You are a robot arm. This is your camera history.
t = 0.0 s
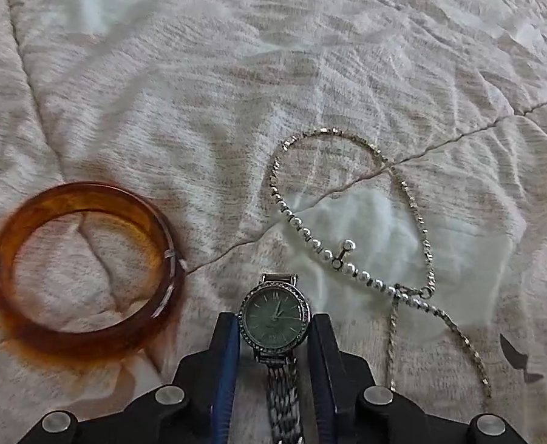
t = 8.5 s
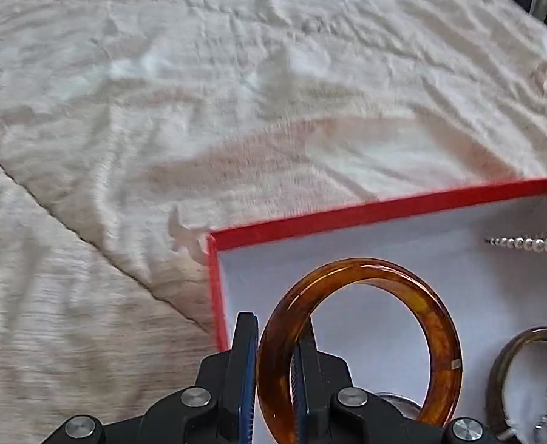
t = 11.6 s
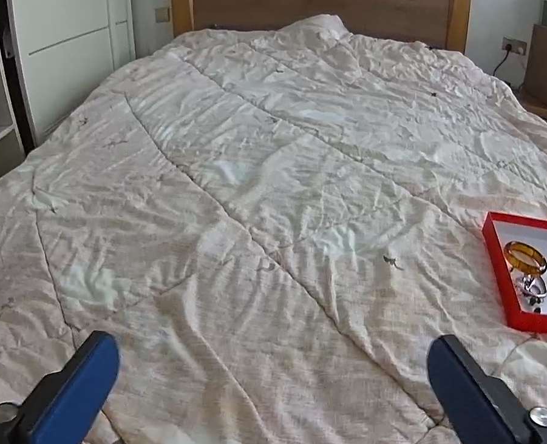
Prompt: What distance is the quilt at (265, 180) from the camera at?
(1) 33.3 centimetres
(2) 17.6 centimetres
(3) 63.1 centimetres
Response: (3)

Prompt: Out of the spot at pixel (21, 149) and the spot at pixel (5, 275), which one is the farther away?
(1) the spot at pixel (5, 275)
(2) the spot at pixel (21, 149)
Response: (2)

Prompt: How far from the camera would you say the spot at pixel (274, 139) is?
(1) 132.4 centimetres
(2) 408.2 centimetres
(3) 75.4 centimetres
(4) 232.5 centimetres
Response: (3)

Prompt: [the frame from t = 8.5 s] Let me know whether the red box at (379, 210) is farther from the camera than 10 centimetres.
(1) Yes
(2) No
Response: (1)

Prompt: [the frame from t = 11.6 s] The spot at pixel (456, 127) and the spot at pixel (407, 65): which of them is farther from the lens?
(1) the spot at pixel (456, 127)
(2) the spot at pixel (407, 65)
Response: (2)

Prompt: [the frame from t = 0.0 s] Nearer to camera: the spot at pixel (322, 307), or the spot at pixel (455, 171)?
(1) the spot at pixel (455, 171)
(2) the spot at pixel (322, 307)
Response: (2)

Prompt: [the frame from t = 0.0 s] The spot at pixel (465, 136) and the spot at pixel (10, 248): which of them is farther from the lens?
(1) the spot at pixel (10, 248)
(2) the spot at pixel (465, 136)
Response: (2)

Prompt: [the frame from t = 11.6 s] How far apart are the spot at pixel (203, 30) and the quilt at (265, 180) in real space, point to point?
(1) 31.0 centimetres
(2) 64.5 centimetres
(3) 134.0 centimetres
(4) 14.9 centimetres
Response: (3)

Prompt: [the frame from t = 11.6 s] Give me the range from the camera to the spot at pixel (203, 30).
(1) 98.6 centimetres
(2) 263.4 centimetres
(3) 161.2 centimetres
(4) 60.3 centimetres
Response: (3)

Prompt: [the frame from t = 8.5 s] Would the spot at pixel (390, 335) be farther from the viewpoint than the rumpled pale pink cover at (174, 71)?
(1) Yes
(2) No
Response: (2)

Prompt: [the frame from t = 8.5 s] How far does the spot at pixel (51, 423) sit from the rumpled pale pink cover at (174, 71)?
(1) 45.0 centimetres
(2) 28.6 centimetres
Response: (2)

